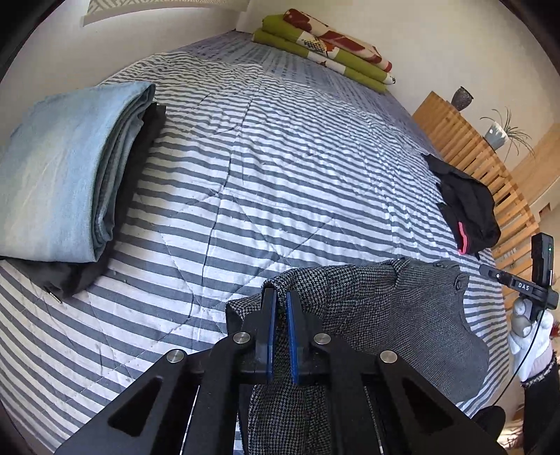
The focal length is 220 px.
Q: Tell me how far into the scene the spot at [130, 157] sits, measured from the camera. [cm] Digits only.
A: 19.1
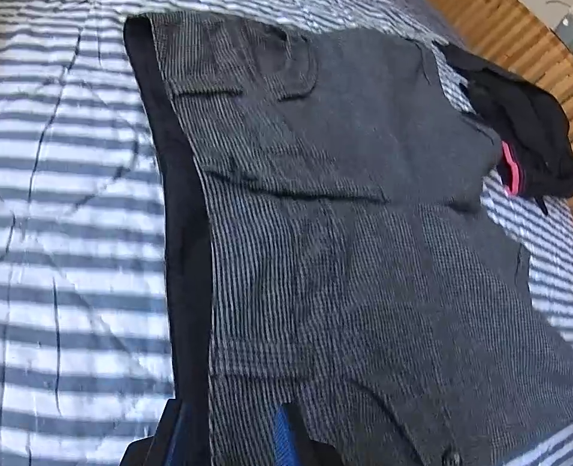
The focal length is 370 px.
Q: Tell me how far into the scene the spot at [459, 63] sits, measured from the camera. [cm] Digits only.
A: 65.4
